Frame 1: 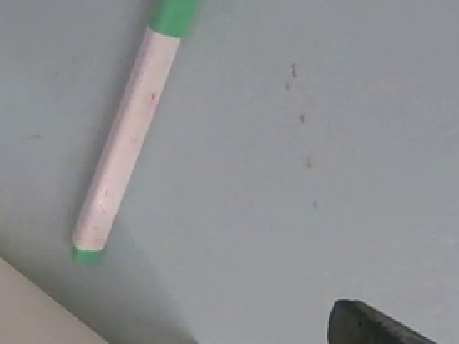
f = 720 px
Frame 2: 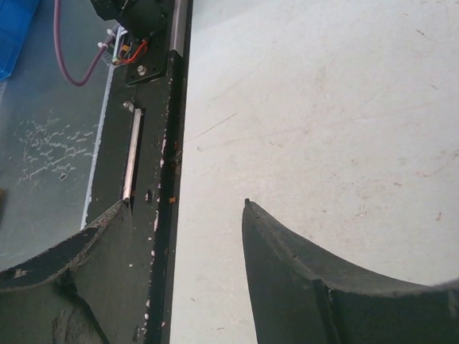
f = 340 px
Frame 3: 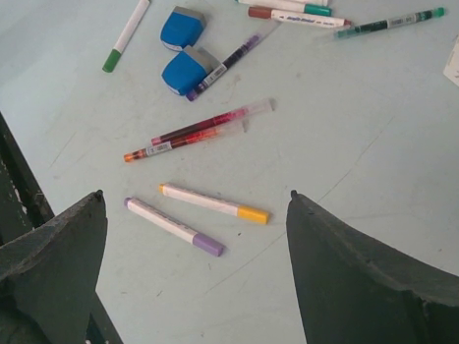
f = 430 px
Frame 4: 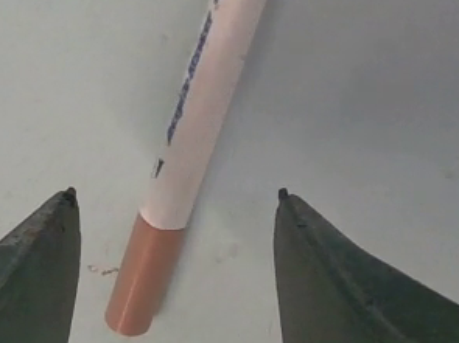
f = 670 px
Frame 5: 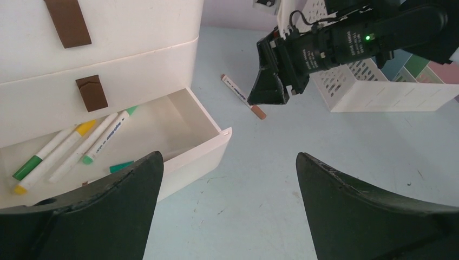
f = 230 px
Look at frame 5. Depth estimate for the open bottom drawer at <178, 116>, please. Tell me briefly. The camera is 38.1 centimetres from the open bottom drawer at <178, 116>.
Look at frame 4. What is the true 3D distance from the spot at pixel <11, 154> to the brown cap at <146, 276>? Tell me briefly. My estimate is 4.8 centimetres.
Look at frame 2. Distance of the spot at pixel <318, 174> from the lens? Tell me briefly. The camera is 33.5 centimetres from the spot at pixel <318, 174>.
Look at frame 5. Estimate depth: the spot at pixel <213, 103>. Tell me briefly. I'd estimate 42.7 centimetres.
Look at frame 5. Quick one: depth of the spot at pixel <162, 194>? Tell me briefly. It's about 29.3 centimetres away.
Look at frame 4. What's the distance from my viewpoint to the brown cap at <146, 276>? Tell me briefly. 17.3 centimetres.
